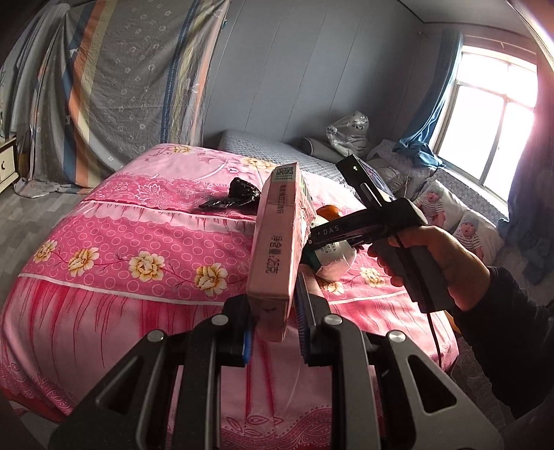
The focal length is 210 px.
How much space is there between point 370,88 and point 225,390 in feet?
8.77

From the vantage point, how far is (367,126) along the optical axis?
186.2 centimetres

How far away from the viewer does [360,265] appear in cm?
35.4

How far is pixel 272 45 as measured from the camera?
1445 mm

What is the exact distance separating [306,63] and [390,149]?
1217 mm

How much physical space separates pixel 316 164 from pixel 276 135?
0.63 metres

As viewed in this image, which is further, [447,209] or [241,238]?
[447,209]

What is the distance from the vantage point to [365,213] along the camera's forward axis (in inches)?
8.35

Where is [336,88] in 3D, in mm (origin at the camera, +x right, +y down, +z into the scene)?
(619, -1431, 1829)

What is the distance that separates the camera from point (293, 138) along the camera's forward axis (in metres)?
2.06

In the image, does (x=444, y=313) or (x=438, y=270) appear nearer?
(x=438, y=270)

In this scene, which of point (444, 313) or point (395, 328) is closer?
point (395, 328)

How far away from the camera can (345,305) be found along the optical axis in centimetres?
26.3

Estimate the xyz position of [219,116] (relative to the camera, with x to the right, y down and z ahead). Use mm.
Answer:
(-537, -1009, 1738)

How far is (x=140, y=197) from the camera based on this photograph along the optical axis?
332 mm

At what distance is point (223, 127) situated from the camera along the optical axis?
1813 millimetres

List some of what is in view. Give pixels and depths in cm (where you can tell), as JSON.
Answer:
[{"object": "window", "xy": [491, 121]}, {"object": "pink cardboard box", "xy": [279, 242], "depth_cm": 8.6}, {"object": "pink floral bed", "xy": [121, 249], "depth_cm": 22.0}]

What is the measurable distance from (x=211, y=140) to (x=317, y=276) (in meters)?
1.90
